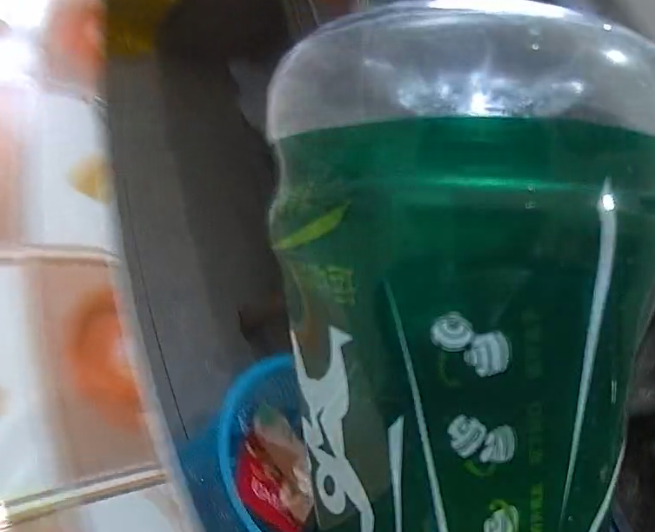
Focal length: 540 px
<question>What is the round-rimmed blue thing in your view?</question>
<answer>It looks like a blue plastic basket or bin with some wrappers in it.</answer>
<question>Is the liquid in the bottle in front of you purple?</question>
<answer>No, it's green.</answer>
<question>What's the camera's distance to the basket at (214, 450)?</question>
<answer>approximately 21.9 inches</answer>
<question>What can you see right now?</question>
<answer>A clear plastic bottle of green liquid with white printed designs is close up in front of me, with a blue container holding some red packaging behind it and patterned tiles on the left.</answer>
